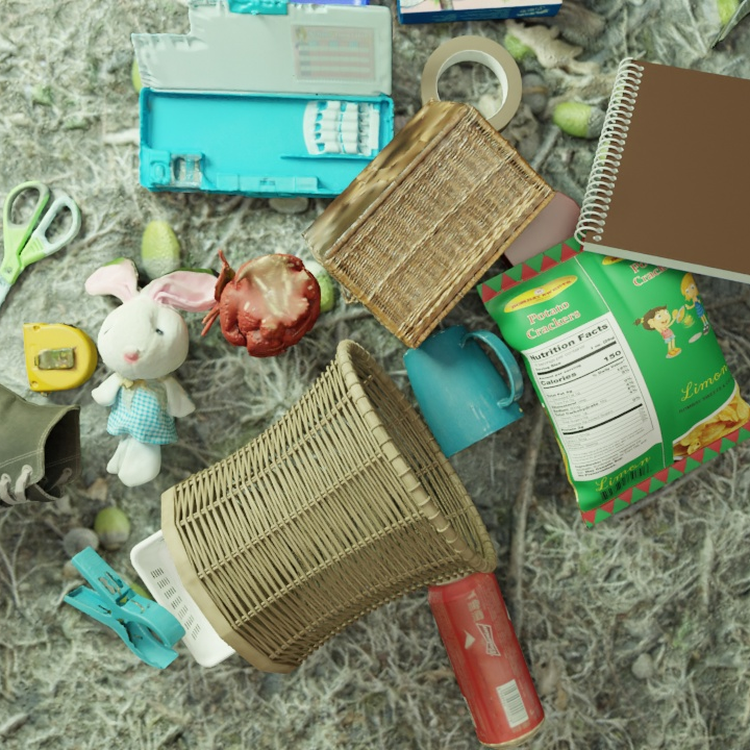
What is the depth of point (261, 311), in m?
0.789
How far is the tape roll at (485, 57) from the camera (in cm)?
89.4
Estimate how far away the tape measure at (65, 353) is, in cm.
86.8
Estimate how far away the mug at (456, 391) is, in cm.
86.6
